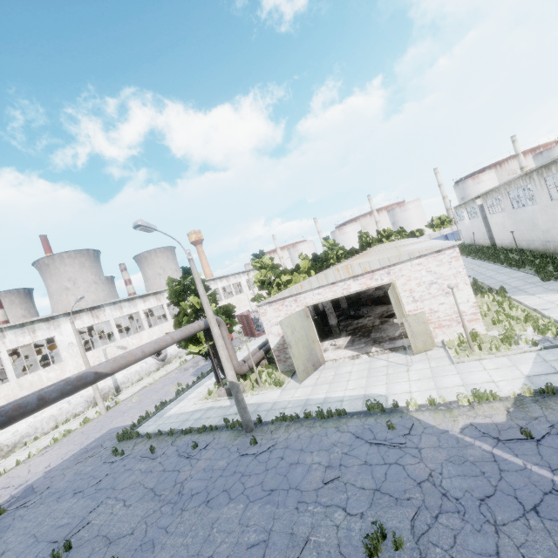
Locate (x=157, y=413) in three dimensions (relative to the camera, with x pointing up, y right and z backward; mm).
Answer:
(-9588, -8657, -19859)

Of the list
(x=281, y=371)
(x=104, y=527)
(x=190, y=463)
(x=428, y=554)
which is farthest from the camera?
(x=281, y=371)

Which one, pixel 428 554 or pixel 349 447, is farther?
pixel 349 447

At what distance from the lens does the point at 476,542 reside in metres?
5.70

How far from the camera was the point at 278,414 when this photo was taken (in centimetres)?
1301

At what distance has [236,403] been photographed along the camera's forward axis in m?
12.9

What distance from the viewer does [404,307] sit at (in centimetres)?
1609

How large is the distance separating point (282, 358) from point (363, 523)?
12.8 metres

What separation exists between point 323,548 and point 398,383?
7.83 metres

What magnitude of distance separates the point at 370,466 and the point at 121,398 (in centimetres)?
2751

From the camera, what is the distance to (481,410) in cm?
931

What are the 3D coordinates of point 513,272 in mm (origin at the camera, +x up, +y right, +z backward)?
(575, 20673, -24547)

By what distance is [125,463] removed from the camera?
557 inches

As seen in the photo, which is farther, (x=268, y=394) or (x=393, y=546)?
(x=268, y=394)

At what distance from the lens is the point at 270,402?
1541 cm

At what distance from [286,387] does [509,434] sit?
35.6ft

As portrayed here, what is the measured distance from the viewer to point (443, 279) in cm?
1517

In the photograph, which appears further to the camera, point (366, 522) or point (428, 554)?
point (366, 522)

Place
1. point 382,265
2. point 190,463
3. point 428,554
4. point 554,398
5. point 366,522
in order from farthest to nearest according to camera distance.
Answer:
point 382,265 → point 190,463 → point 554,398 → point 366,522 → point 428,554

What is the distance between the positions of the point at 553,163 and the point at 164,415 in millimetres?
34484

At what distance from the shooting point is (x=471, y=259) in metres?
38.2

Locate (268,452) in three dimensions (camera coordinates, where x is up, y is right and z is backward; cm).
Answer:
(-686, -43, -1101)

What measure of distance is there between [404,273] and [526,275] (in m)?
14.5
